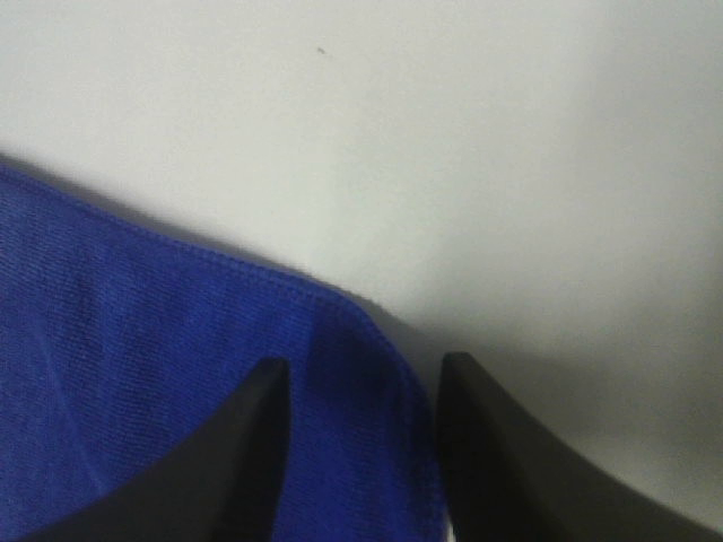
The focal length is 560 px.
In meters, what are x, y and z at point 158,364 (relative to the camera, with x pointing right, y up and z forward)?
(-0.054, -0.030, 0.150)

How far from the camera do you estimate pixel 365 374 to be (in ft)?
0.429

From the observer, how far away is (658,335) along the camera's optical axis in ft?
0.373

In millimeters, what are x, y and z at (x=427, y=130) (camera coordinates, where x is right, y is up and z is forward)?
(14, 26, 123)

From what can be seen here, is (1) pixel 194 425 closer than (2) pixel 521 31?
No

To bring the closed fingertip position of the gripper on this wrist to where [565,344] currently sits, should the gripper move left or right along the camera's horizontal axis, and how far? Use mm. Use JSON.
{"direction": "right", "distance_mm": 43}

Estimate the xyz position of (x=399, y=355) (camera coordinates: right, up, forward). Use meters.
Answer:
(0.009, -0.024, 0.129)

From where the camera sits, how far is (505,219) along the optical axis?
0.120 meters

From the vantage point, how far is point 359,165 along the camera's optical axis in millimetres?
129

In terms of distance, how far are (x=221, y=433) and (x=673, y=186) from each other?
3.68 inches

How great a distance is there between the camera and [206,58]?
13.9 cm

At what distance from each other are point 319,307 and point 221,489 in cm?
6.4

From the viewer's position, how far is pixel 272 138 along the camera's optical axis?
0.135 m

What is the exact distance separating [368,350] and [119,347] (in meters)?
0.070

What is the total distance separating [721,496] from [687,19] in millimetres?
92

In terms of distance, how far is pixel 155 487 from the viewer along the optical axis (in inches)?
2.80

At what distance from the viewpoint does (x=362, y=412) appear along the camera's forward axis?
0.434ft

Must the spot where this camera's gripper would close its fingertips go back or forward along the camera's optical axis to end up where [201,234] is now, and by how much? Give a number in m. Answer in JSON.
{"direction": "forward", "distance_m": 0.024}

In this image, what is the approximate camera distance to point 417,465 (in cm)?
12.8

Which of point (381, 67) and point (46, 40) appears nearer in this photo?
point (381, 67)

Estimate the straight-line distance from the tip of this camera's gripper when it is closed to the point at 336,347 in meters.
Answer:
0.016

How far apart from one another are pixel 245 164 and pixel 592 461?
0.336 ft

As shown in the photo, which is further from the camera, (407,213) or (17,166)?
(17,166)

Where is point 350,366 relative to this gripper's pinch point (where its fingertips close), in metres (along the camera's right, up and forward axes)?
(-0.003, 0.004, 0.011)

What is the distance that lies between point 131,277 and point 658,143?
0.127 meters
